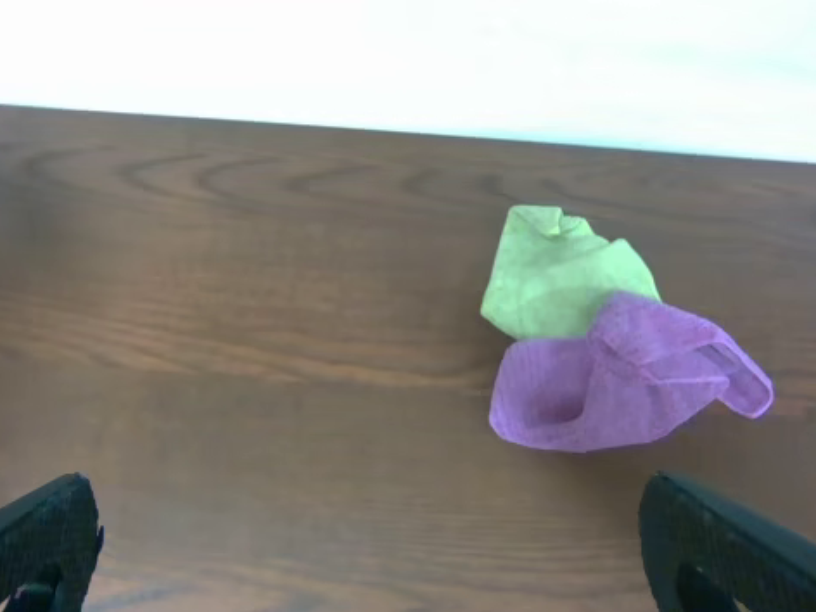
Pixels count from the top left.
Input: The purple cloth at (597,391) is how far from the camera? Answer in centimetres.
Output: 47.7 centimetres
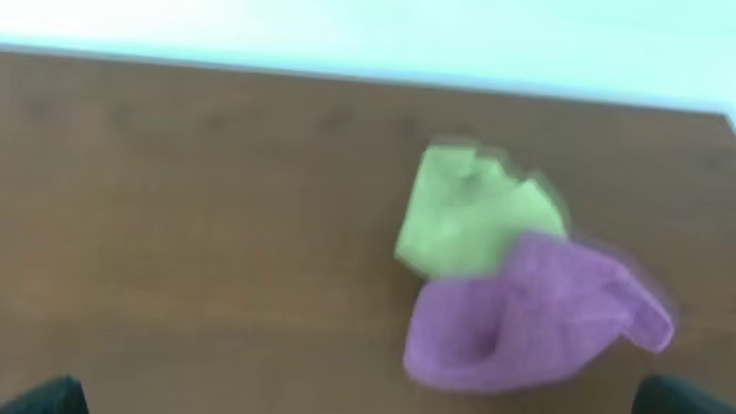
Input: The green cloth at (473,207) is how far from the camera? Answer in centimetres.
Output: 57.2 centimetres
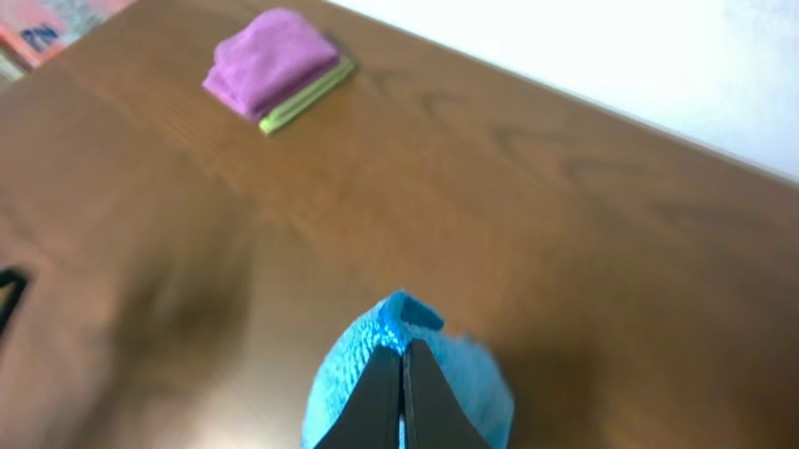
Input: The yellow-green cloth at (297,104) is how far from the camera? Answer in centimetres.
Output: 52.7 centimetres
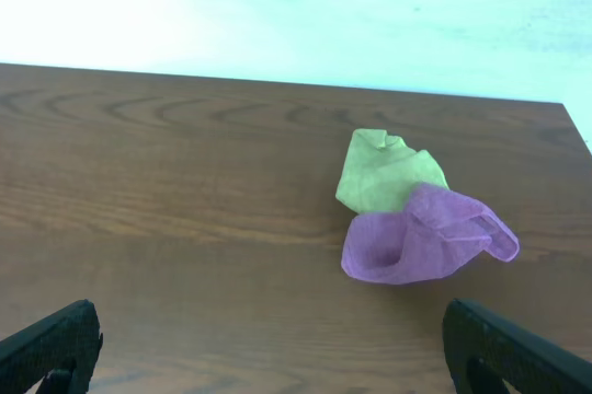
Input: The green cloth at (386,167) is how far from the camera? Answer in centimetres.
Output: 55.8 centimetres
